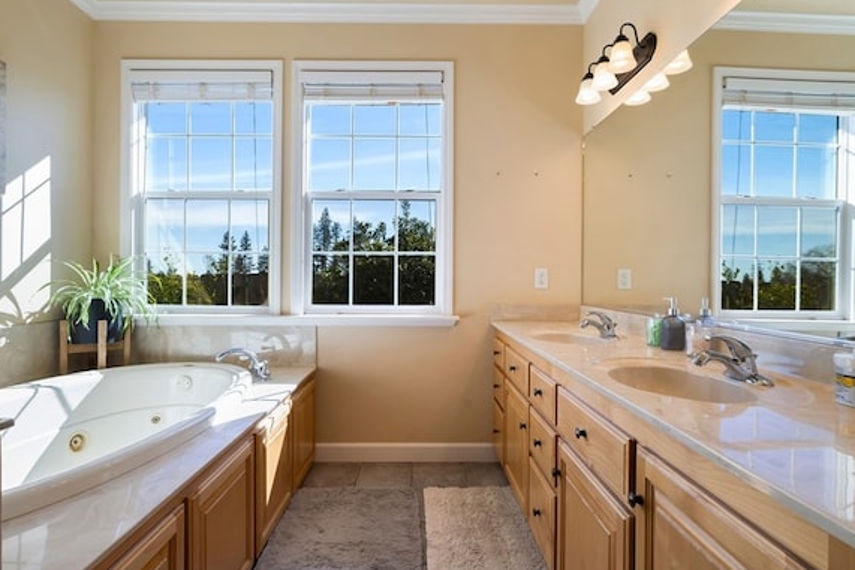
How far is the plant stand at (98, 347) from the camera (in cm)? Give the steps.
Edges: (58, 347), (131, 347)
Actual size ~ 37.8 cm
Size in pixels = 131 - 58 = 73 px
Focal length ~ 410 px
Distance = focal length * actual size / size in pixels = 410 * 37.8 / 73 = 212.3 cm
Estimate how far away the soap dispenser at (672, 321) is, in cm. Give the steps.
Edges: (672, 297), (672, 350)
Actual size ~ 20.1 cm
Size in pixels = 350 - 297 = 53 px
Distance = focal length * actual size / size in pixels = 410 * 20.1 / 53 = 155.5 cm
